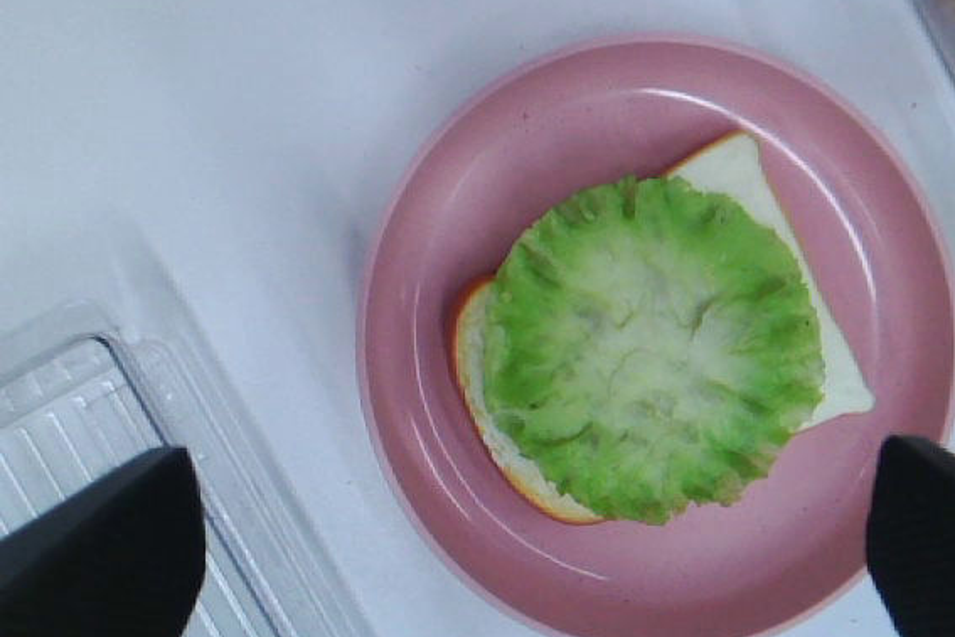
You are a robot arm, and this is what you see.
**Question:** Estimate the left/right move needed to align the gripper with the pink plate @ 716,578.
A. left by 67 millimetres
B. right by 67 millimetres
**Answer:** B

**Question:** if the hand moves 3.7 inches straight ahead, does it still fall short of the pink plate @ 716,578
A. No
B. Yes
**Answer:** B

